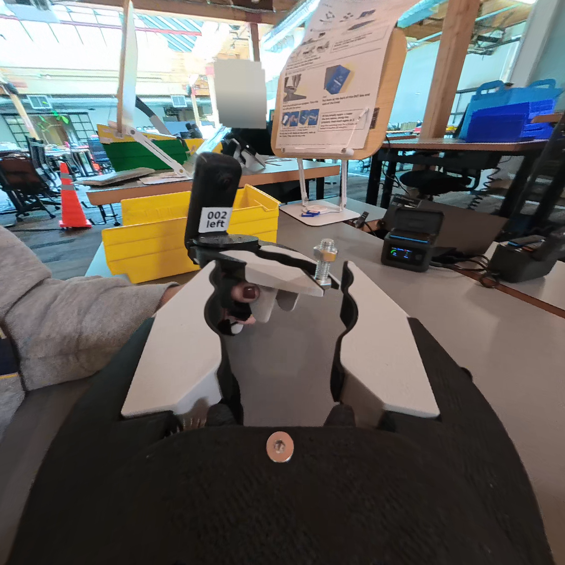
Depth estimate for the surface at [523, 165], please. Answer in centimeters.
Its depth is about 144 centimeters.
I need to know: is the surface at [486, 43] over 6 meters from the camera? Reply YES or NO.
NO
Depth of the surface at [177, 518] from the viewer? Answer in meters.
Its depth is about 0.04 meters.
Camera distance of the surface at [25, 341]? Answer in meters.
Looks like 0.23 meters.
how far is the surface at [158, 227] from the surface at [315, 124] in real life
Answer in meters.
It's about 0.48 meters.
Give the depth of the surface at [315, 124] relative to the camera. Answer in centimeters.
Its depth is about 61 centimeters.
